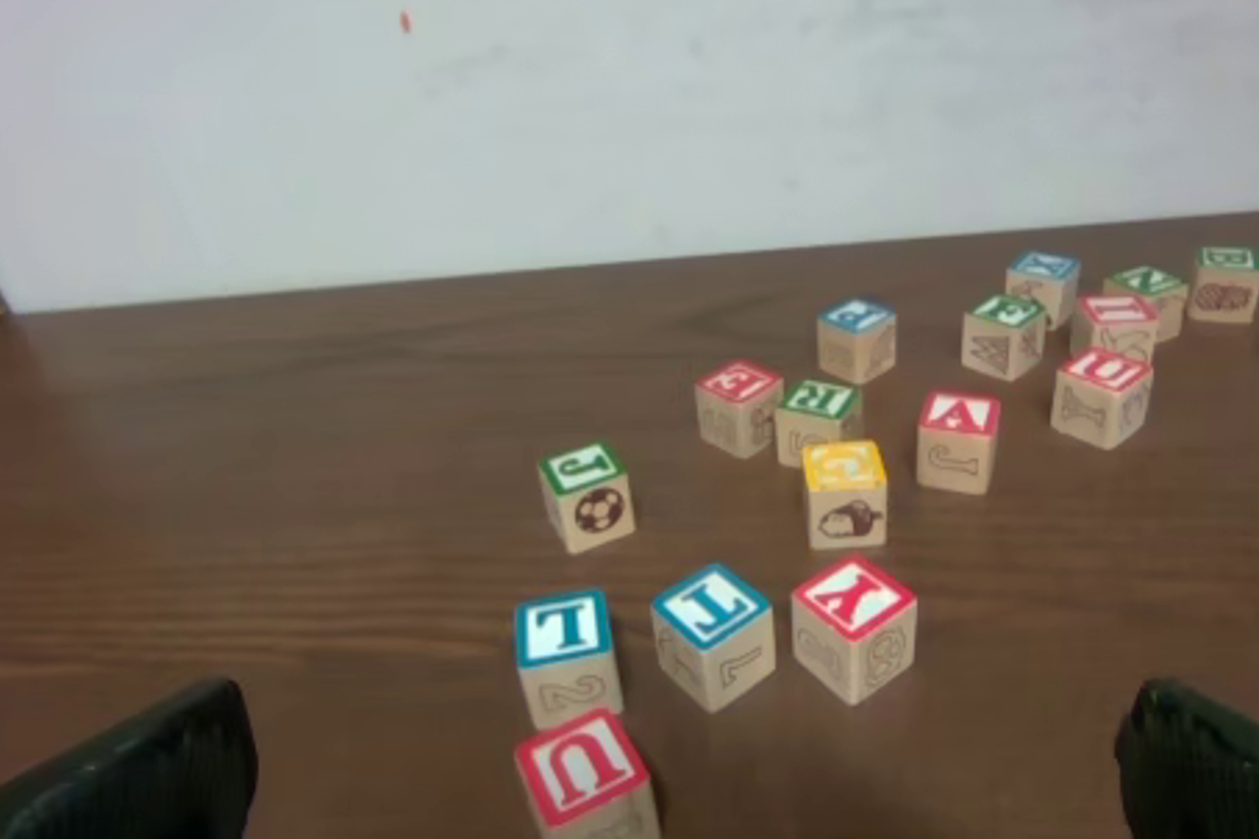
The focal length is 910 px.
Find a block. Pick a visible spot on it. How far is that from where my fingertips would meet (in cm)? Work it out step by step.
Where the fingertips would meet: at (670, 733), depth ≈ 9.5 cm
Block: at (854, 609), depth ≈ 28.7 cm
Forward = object depth − fingertip depth = 28.7 − 9.5 = 19.2 cm
Right of the fingertips ≈ 5.7 cm
Down from the fingertips ≈ 2.8 cm
Distance = √(forward² + right² + down²) = √(19.2² + 5.7² + 2.8²) = 20.2 cm
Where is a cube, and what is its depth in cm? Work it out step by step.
Location: (590, 790)
Opposite edges: (534, 821), (646, 771)
Span in the image = √((646 − 534)² + (821 − 771)²) = 123 px
Real span ≈ 3.2 cm
Distance = focal length × real span ÷ span in the image = 910 × 3.2 ÷ 123 = 23.7 cm
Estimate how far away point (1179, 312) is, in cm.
45.3
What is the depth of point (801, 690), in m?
0.30
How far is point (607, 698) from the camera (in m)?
0.29
